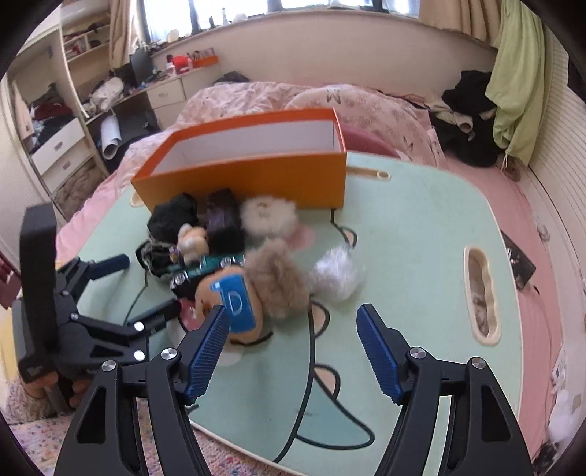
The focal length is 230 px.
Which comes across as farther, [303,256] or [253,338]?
[303,256]

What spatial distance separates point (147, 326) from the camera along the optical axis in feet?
0.434

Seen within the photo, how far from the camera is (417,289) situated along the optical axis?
0.588ft

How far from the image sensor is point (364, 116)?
531 millimetres

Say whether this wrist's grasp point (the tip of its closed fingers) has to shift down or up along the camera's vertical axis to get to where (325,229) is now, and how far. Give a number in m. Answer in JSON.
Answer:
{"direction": "up", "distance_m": 0.056}

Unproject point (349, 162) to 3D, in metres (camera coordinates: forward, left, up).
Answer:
(0.304, -0.085, 0.126)

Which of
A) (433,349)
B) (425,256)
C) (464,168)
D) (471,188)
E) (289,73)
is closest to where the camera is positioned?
(433,349)

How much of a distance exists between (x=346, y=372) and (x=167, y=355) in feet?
0.417

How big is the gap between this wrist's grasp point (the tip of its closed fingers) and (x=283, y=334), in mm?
51

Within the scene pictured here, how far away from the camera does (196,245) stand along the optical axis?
19.1 cm

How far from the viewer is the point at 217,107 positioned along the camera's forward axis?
0.821 meters

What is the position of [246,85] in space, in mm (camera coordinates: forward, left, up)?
(868, 217, 795)

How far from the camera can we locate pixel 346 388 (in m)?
0.138

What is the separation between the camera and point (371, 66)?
0.937m

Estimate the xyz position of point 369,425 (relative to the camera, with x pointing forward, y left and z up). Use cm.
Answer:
(11.7, -5.6, -12.6)

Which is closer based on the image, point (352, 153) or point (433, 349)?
point (433, 349)

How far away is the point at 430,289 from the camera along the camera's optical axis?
17.7 cm

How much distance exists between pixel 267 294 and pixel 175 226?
12.0 centimetres

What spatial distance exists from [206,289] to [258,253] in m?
0.046

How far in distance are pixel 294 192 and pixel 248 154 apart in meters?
0.143

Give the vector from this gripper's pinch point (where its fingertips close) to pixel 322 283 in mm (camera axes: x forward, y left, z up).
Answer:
(49, -24, 9)

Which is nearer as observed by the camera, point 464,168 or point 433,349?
point 433,349

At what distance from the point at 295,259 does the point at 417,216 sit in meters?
0.150

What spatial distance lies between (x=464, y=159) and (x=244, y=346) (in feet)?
3.396

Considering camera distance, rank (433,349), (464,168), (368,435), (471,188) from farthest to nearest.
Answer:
(464,168) > (471,188) > (433,349) > (368,435)

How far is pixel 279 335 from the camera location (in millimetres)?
169

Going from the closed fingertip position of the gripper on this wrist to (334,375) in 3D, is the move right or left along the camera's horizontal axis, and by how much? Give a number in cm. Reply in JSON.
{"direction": "right", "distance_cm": 3.1}
